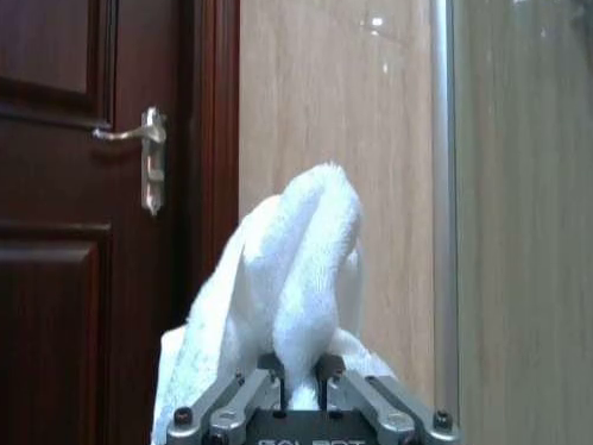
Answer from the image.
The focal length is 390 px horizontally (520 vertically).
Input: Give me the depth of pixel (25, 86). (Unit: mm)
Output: 611mm
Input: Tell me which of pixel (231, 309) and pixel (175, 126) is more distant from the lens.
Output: pixel (175, 126)
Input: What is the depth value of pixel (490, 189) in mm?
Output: 1010mm
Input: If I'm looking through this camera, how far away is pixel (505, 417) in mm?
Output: 999mm
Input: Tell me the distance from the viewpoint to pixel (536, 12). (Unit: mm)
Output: 1174mm
